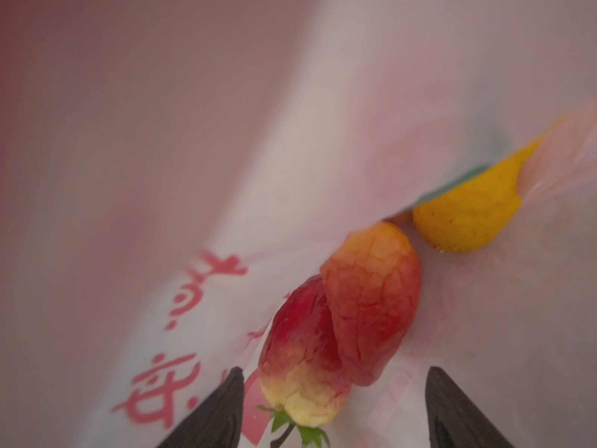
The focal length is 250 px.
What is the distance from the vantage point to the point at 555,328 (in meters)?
0.08

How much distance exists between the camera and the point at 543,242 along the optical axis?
0.09 m

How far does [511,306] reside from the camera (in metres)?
0.09

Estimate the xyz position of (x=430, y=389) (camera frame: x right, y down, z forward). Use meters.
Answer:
(0.044, 0.051, 0.080)

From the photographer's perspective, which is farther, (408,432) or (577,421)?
(408,432)

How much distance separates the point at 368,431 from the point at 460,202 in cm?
11.5

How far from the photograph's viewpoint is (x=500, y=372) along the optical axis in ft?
0.30

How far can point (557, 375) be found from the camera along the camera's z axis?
8.2cm

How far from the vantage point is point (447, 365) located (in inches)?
4.15

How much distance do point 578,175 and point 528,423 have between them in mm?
86

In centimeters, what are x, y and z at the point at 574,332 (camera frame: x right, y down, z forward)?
(9.5, 3.5, 8.0)

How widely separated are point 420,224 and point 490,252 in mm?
30

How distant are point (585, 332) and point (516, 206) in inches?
1.74

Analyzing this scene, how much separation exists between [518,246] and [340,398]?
0.09m

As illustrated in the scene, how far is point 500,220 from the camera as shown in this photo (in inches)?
3.65

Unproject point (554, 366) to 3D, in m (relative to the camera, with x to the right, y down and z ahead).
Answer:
(0.090, 0.047, 0.082)

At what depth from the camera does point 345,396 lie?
10.5 cm

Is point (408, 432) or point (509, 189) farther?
point (408, 432)

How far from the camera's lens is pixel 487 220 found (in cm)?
9.2
